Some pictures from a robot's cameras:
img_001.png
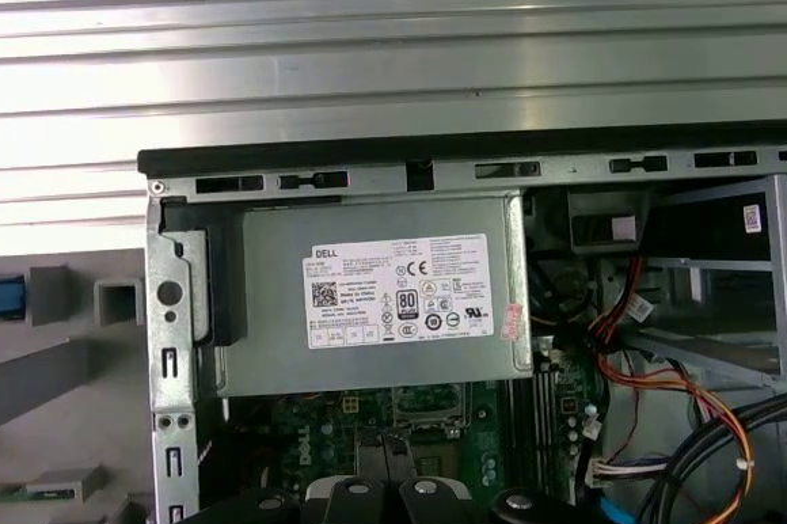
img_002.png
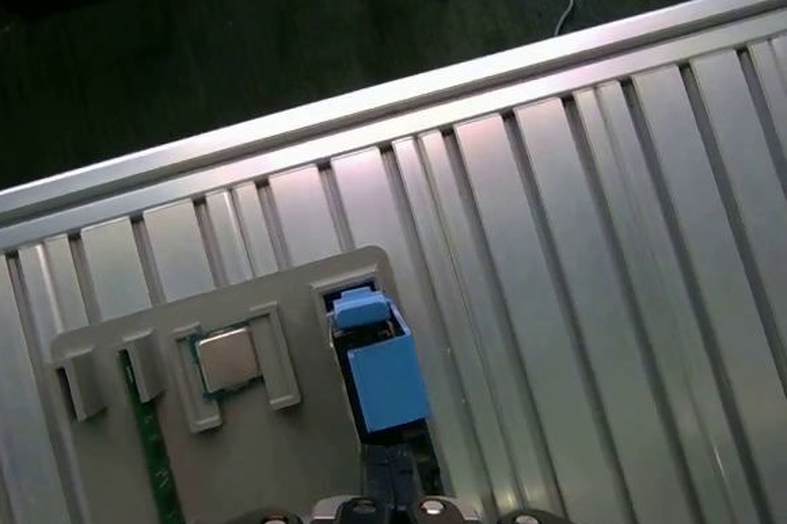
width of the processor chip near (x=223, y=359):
30 millimetres
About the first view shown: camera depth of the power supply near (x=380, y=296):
222 millimetres
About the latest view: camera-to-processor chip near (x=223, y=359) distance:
304 millimetres
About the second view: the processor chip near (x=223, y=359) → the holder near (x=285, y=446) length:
63 millimetres
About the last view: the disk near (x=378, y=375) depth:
166 millimetres
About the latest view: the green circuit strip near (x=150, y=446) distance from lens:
291 millimetres
